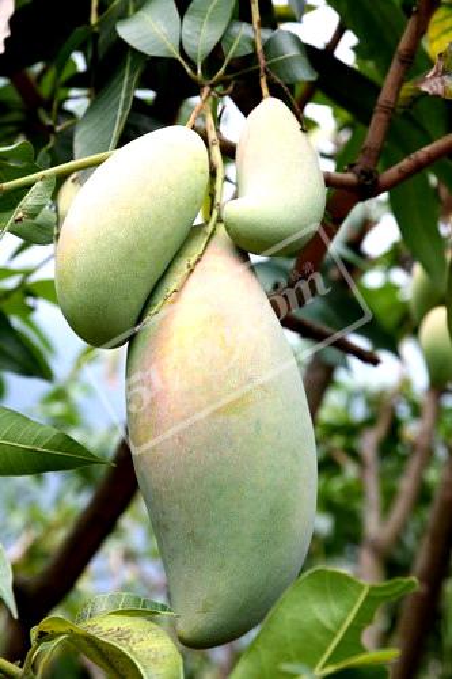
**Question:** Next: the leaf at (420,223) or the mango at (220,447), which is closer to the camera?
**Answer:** The mango

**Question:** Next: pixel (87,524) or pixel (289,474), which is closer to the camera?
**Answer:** Pixel (289,474)

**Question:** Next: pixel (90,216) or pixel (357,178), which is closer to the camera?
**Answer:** Pixel (90,216)

